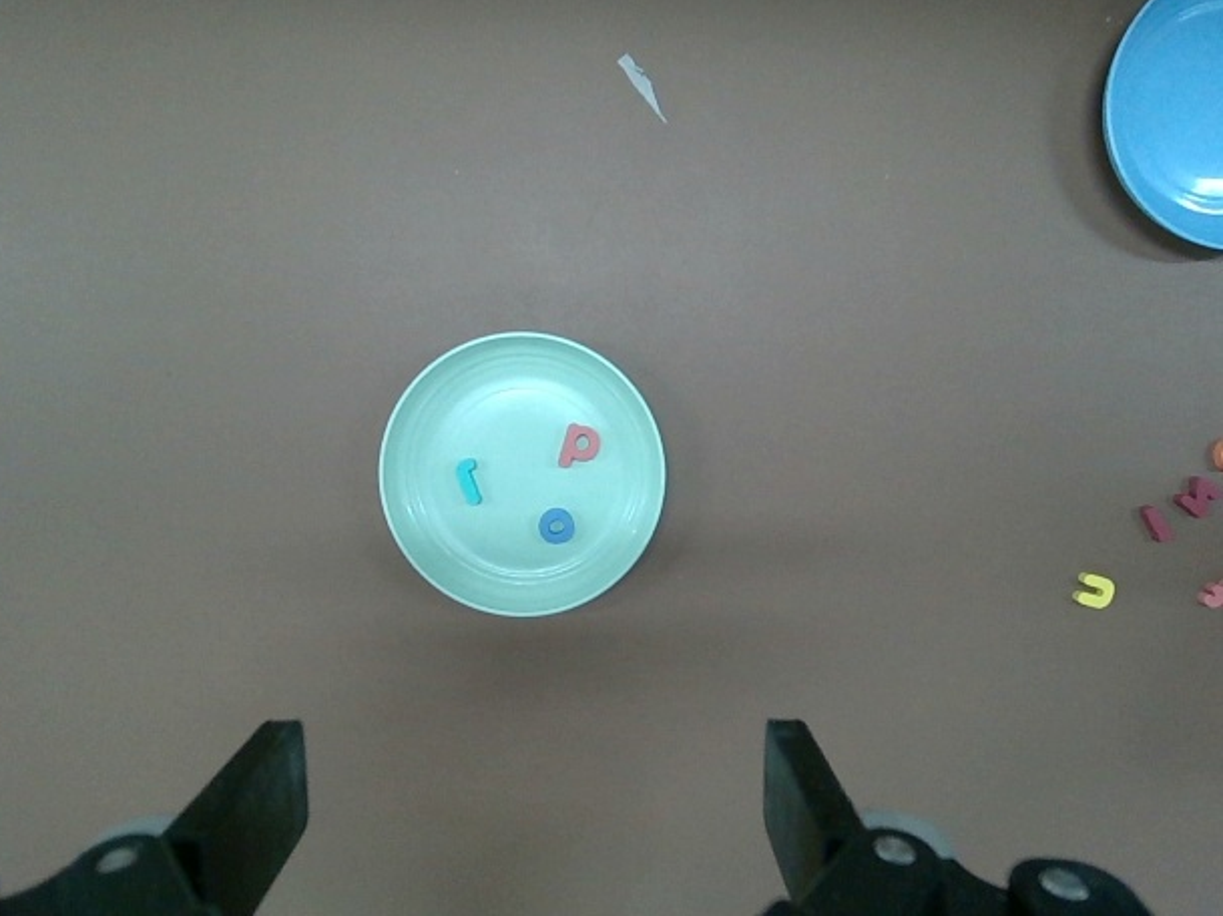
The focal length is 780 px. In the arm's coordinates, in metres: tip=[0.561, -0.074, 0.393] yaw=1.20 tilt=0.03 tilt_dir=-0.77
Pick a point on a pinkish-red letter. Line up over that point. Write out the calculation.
Pinkish-red letter: at (581, 444)
Where the gripper would land: (579, 467)
Gap right in the picture ≈ 0.002 m
Gap up in the picture ≈ 0.016 m
Picture right, in the arm's axes = (cos(yaw), sin(yaw)) = (cos(1.20), sin(1.20)) = (0.362, 0.932)
Picture up, in the arm's axes = (-sin(yaw), cos(yaw)) = (-0.932, 0.362)
Move = gap right × picture right + gap up × picture up = 0.002 × (0.362, 0.932) + 0.016 × (-0.932, 0.362) = (-0.014, 0.008) m
Goal = tip + move = (0.561, -0.074) + (-0.014, 0.008) = (0.547, -0.066) m
Distance to move = √((-0.014)² + 0.008²) = 0.016 m
Lined up before moving (within 0.02 m)? 0.016 < 0.02, so yes
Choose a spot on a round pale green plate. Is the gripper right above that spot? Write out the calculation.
Round pale green plate: at (412, 535)
Where the gripper would land: (579, 467)
Gap right in the picture ≈ -0.117 m
Gap up in the picture ≈ -0.044 m
Picture right, in the arm's axes = (cos(yaw), sin(yaw)) = (cos(1.20), sin(1.20)) = (0.362, 0.932)
Picture up, in the arm's axes = (-sin(yaw), cos(yaw)) = (-0.932, 0.362)
Move = gap right × picture right + gap up × picture up = -0.117 × (0.362, 0.932) + (-0.044) × (-0.932, 0.362) = (-0.001, -0.125) m
Goal = tip + move = (0.561, -0.074) + (-0.001, -0.125) = (0.560, -0.199) m
Distance to move = √((-0.001)² + (-0.125)²) = 0.125 m
Lined up (within 0.02 m)? 0.125 ≥ 0.02, so no
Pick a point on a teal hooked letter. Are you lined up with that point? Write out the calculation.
Teal hooked letter: at (470, 481)
Where the gripper would land: (579, 467)
Gap right in the picture ≈ -0.076 m
Gap up in the picture ≈ -0.008 m
Picture right, in the arm's axes = (cos(yaw), sin(yaw)) = (cos(1.20), sin(1.20)) = (0.362, 0.932)
Picture up, in the arm's axes = (-sin(yaw), cos(yaw)) = (-0.932, 0.362)
Move = gap right × picture right + gap up × picture up = -0.076 × (0.362, 0.932) + (-0.008) × (-0.932, 0.362) = (-0.020, -0.074) m
Goal = tip + move = (0.561, -0.074) + (-0.020, -0.074) = (0.541, -0.148) m
Distance to move = √((-0.020)² + (-0.074)²) = 0.077 m
Lined up (within 0.02 m)? 0.077 ≥ 0.02, so no
